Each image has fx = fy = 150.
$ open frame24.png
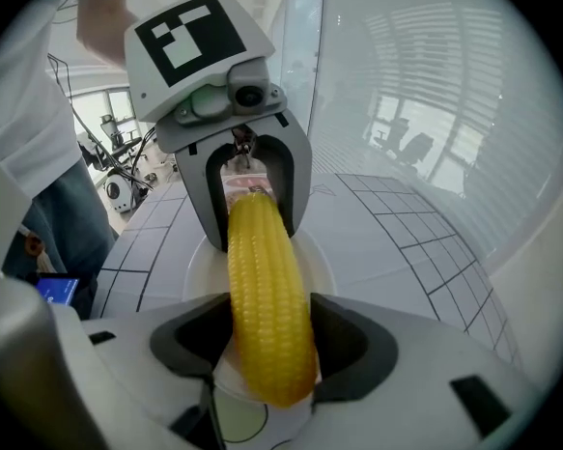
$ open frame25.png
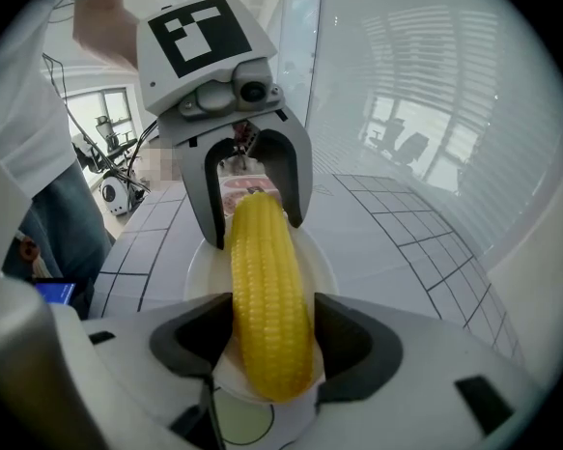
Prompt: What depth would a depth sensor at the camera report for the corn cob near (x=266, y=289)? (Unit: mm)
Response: Roughly 82 millimeters.

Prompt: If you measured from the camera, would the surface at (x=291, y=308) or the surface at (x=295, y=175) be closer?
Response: The surface at (x=291, y=308), I think.

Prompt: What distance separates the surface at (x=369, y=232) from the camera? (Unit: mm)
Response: Approximately 185 millimeters.

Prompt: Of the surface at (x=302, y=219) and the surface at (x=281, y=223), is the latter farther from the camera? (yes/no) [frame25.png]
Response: no

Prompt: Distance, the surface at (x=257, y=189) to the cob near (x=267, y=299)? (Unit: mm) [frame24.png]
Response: I get 193 millimeters.

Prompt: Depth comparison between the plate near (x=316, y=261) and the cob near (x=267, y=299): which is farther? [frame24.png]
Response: My answer is the plate.

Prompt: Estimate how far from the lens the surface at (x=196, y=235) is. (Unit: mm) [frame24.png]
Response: The camera is 154 millimeters from the surface at (x=196, y=235).

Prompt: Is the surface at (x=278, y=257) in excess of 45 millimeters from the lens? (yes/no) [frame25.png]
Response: yes

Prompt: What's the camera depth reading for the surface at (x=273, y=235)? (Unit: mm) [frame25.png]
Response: Looks like 105 millimeters.

